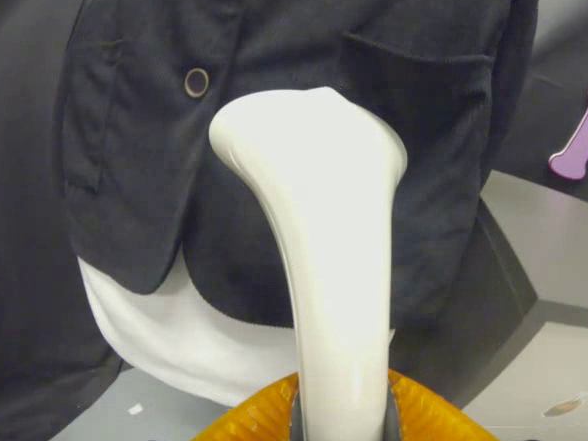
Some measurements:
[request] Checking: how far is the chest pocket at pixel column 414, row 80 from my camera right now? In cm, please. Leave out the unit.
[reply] 16.6
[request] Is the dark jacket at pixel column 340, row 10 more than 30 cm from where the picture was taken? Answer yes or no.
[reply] No.
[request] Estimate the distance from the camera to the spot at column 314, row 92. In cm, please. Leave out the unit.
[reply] 17.2
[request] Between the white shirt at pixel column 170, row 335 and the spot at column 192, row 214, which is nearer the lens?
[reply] spot at column 192, row 214
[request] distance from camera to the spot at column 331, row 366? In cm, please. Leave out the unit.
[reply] 10.5
